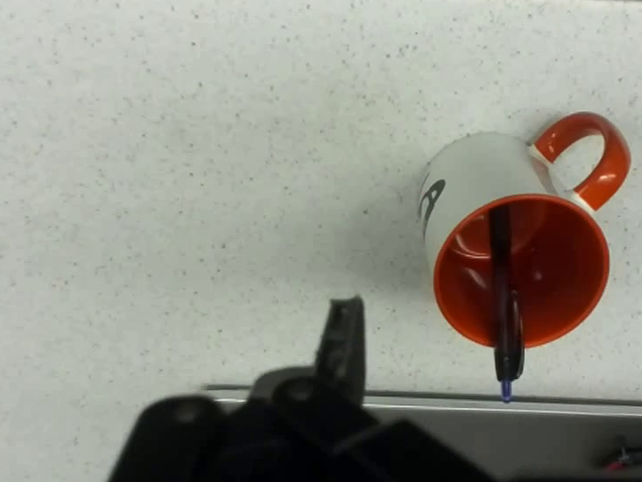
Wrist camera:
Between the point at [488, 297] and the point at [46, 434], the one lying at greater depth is the point at [46, 434].
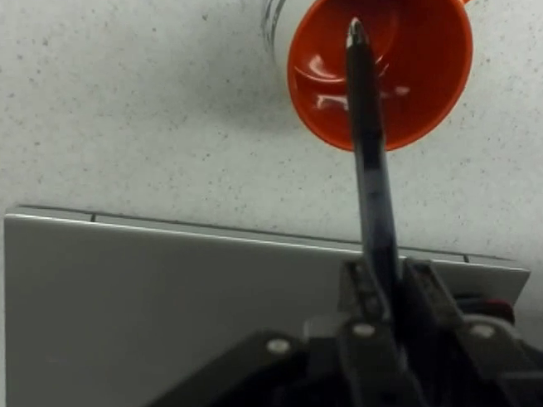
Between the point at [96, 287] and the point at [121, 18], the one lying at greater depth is the point at [96, 287].
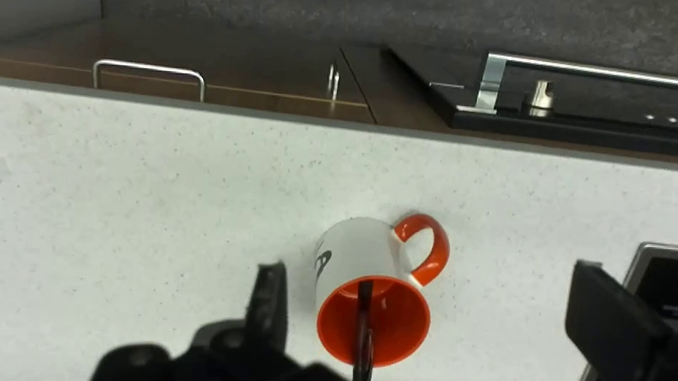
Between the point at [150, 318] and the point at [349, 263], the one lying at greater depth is the point at [150, 318].
